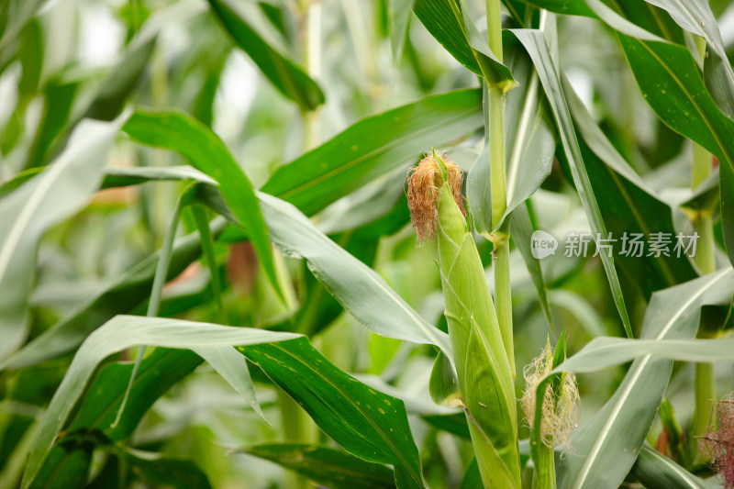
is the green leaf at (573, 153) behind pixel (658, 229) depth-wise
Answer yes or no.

No

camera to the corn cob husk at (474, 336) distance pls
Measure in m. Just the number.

0.627

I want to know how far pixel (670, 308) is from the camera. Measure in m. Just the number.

0.754

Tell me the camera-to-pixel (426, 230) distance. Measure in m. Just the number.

0.671

